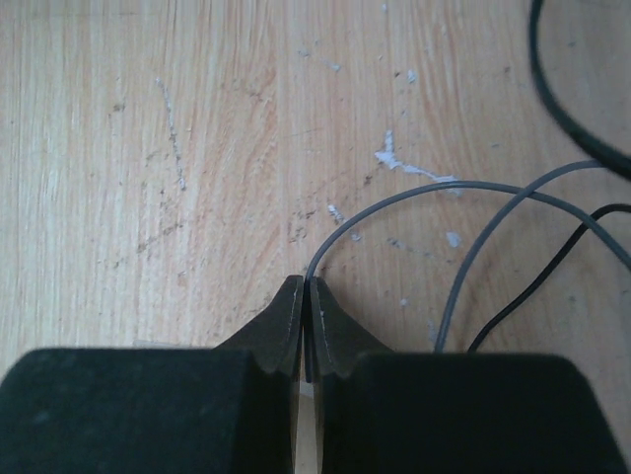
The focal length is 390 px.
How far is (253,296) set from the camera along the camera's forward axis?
0.522 ft

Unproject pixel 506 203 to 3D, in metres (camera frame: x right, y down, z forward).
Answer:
(0.082, -0.015, 0.167)

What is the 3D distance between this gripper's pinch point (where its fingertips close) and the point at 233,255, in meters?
0.034

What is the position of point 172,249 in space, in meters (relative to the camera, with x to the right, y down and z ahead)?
(-0.061, 0.004, 0.161)

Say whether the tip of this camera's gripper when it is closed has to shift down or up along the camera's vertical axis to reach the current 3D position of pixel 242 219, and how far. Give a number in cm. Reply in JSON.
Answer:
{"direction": "up", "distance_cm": 2.6}

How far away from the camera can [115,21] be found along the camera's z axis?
174mm

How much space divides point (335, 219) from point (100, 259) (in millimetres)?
99

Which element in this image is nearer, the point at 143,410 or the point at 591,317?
the point at 143,410

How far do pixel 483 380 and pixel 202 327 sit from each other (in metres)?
0.141

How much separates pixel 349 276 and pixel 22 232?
0.453 ft

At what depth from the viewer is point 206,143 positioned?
167mm

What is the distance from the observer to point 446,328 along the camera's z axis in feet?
0.520

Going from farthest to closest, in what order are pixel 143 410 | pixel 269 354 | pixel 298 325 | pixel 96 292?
pixel 96 292 → pixel 298 325 → pixel 269 354 → pixel 143 410

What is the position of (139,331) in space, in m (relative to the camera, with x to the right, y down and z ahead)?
(-0.072, 0.037, 0.156)

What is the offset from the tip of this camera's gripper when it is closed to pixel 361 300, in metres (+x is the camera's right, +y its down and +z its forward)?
(0.024, 0.007, 0.011)

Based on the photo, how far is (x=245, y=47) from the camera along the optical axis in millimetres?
174

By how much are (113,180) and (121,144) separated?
0.016 metres

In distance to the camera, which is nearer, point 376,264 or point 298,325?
point 298,325

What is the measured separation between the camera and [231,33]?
17.5 centimetres

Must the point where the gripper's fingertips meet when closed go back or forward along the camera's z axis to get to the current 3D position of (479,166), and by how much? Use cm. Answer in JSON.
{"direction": "forward", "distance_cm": 2.0}

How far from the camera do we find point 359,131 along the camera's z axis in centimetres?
17.0

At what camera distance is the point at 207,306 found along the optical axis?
0.158 meters

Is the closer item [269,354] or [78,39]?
[269,354]

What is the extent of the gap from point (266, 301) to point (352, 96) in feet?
0.318

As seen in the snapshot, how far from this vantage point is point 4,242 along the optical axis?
0.524ft

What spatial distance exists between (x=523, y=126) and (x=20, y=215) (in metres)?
0.221

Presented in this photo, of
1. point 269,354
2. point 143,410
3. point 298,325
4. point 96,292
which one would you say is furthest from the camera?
point 96,292
